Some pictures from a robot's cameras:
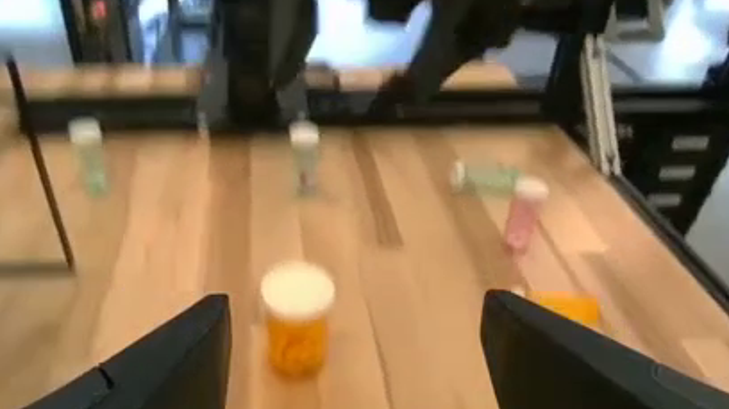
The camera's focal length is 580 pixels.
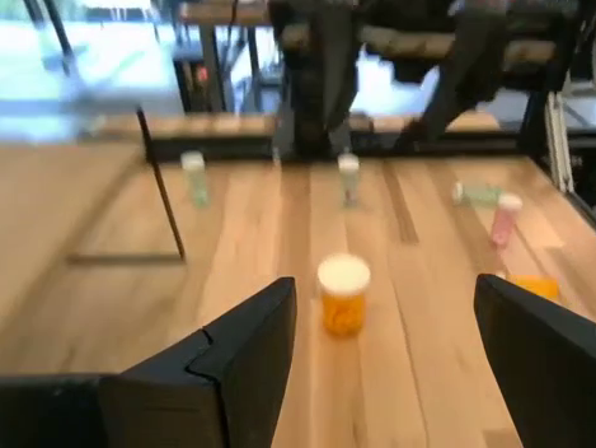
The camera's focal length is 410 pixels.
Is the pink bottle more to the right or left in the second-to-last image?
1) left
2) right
2
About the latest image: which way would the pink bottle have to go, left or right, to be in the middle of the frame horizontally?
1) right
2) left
2
